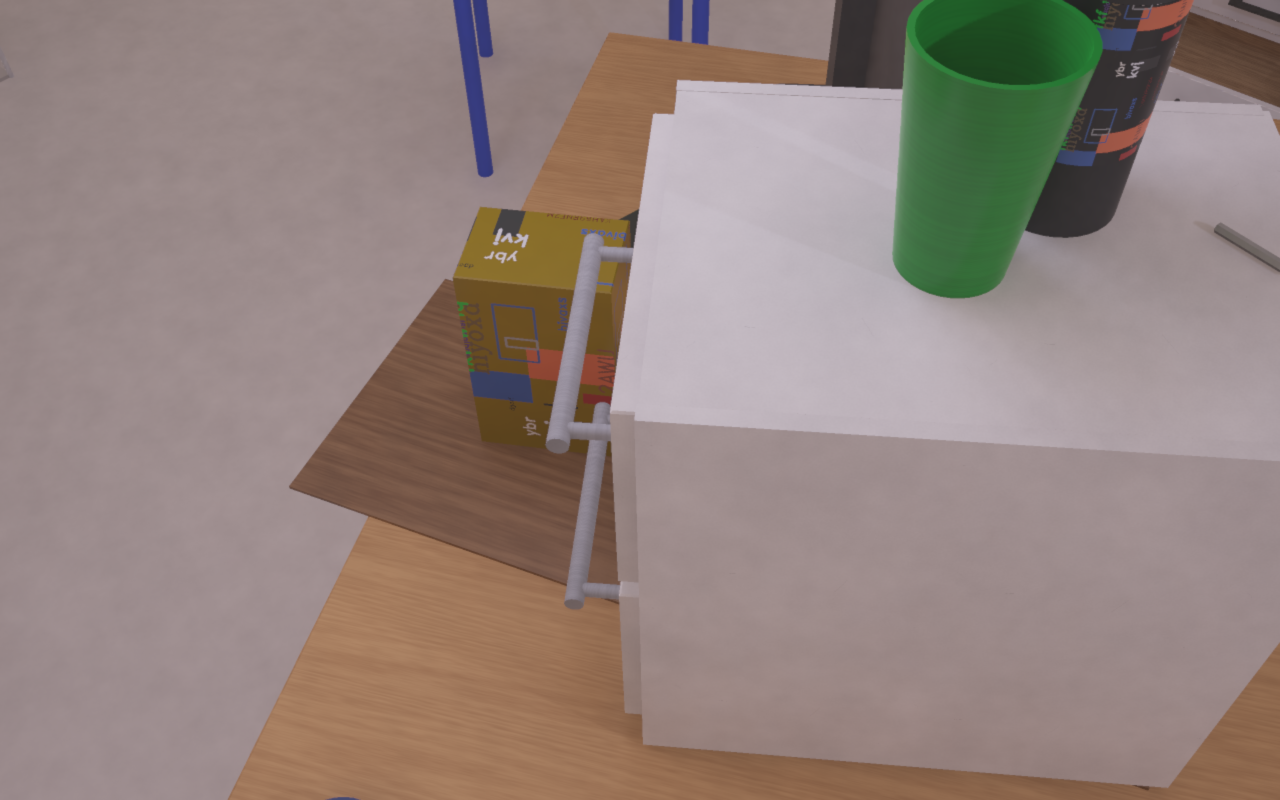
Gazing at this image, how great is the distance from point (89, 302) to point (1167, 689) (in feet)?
5.90

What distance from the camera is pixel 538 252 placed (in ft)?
2.39

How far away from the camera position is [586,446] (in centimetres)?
81.8

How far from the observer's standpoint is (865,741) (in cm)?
65.6

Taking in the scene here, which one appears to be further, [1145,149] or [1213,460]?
[1145,149]

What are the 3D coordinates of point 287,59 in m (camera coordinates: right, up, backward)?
(-0.704, 0.680, -2.389)

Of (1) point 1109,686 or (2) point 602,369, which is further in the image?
(2) point 602,369

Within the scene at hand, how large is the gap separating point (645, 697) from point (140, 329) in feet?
4.94

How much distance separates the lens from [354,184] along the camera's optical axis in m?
2.13

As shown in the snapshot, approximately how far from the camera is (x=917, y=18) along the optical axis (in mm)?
453

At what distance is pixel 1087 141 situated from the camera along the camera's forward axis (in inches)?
19.56

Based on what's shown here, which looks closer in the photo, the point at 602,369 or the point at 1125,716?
the point at 1125,716

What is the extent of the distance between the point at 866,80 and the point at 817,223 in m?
0.44

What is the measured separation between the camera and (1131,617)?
0.54m

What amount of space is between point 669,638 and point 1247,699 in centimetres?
36.3

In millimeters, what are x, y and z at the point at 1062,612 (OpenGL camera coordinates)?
(191, -96, -542)

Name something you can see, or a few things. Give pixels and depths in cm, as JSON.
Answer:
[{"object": "box", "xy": [531, 319], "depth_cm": 73.3}]

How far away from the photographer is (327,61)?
93.80 inches
